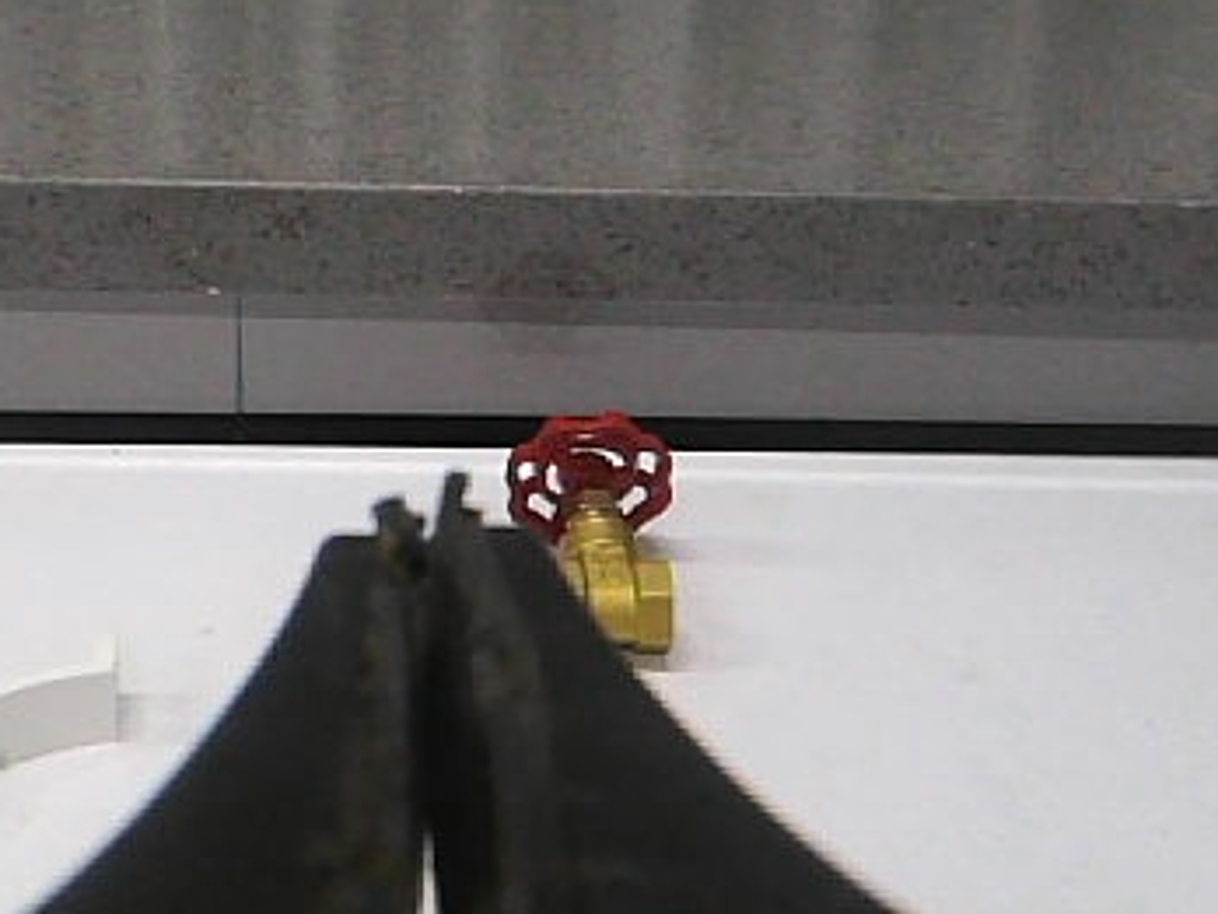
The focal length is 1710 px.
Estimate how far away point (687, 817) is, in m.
0.081
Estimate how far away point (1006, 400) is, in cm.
61.4
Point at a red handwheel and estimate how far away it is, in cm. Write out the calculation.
Location: (575, 457)
Edges: (508, 483), (668, 465)
Span in the image = √((668 - 508)² + (483 - 465)²) = 161 px
True span ≈ 5.0 cm
Depth = focal length × true span / span in the image = 1710 × 5.0 / 161 = 53.1 cm
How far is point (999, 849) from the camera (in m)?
0.412
